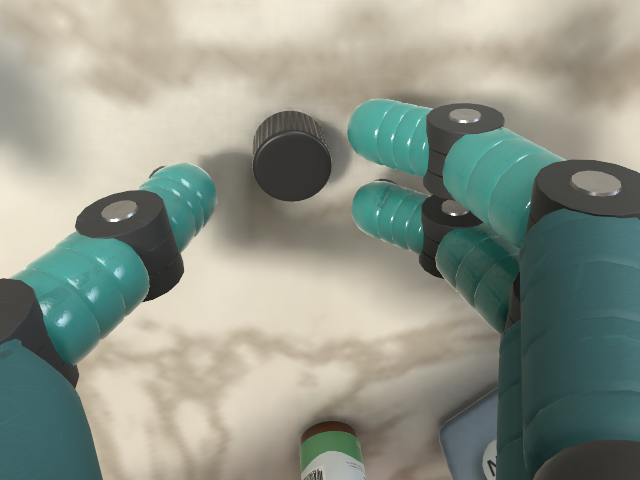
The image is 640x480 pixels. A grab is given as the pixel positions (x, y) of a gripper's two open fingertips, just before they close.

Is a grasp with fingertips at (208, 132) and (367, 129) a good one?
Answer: Yes

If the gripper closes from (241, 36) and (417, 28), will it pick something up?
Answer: No

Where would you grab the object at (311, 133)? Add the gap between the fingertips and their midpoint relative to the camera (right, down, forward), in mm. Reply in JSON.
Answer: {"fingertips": [[212, 158], [366, 140]], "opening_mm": 45, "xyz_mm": [-9, -26, 140]}

